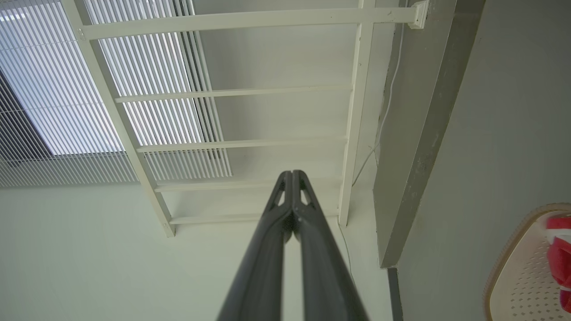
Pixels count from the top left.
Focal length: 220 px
The real-world distance between the point at column 402, row 163 and the point at column 381, row 139 is approximately 192mm.
Going straight from the point at column 60, row 267 to the point at column 170, row 45 covers 1231mm.
From the viewpoint of this photo, the point at column 236, row 26 is 620mm away.
The point at column 170, row 45 appears at a camera distance of 719mm.
